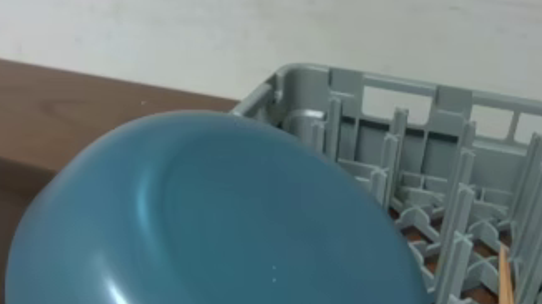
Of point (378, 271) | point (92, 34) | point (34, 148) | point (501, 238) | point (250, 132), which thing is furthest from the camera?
point (92, 34)

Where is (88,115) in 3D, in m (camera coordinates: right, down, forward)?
(-0.191, -0.038, 0.604)

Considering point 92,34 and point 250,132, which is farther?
point 92,34

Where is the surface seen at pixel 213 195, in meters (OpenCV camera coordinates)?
(-0.023, 0.018, 0.228)

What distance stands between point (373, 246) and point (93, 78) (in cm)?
54.1

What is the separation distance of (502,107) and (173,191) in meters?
0.324

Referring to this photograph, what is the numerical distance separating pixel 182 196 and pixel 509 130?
1.075 ft

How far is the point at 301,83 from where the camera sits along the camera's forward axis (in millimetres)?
484

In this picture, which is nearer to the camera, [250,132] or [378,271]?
[378,271]

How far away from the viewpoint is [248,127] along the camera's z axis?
278 millimetres

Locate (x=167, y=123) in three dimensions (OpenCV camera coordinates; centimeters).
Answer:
(-4.7, -1.3, 25.7)

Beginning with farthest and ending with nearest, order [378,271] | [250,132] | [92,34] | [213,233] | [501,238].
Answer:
[92,34] → [501,238] → [250,132] → [378,271] → [213,233]

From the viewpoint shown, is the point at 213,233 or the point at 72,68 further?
the point at 72,68

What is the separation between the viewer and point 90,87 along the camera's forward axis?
2.227 feet

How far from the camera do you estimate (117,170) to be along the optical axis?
0.222 m

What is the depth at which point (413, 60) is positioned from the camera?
576 mm

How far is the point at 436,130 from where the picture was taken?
464 mm

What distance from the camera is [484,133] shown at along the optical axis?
461 mm

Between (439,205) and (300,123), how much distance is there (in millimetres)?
144

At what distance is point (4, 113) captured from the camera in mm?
598

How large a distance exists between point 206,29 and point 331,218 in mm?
437

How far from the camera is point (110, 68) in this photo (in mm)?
707
